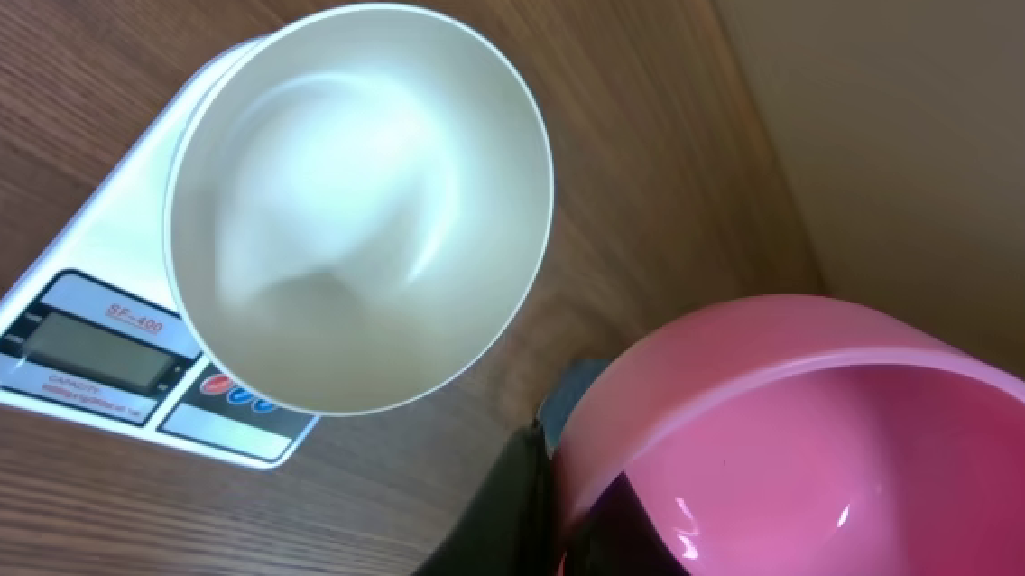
Input: Which edge of the photo, left or right, is the display farther from?
A: right
B: left
Output: A
Input: If the display were dragged vertically to the bottom of the photo, would the bottom-right quarter contain it?
A: no
B: yes
Output: A
